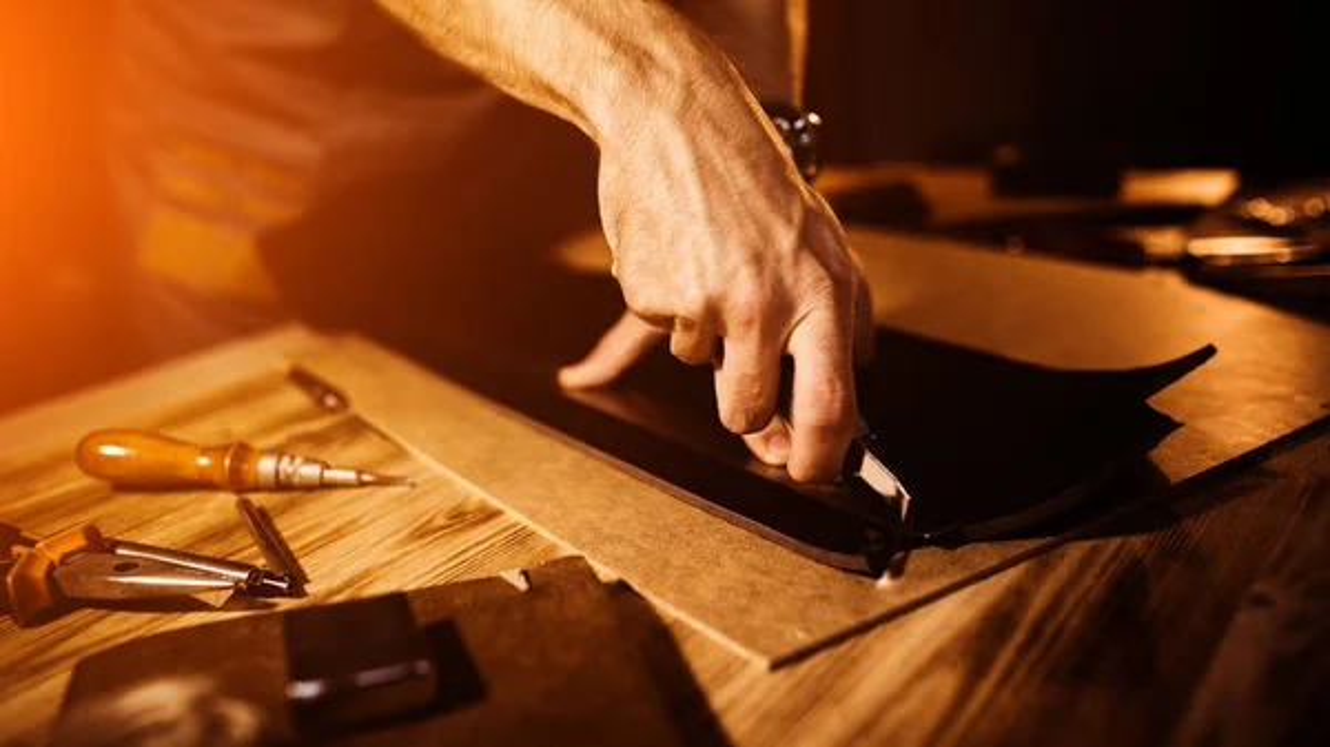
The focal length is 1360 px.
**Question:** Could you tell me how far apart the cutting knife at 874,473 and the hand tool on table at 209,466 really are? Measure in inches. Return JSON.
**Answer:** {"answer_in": 11.1}

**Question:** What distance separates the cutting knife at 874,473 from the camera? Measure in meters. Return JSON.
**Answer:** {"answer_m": 0.516}

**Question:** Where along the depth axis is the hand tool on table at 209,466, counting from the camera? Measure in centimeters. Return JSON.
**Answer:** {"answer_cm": 57.9}

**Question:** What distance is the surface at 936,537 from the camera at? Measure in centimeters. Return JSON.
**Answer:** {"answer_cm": 50.0}

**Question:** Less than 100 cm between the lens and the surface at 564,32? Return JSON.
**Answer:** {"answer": true}

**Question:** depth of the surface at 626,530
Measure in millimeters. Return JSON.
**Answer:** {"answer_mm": 528}

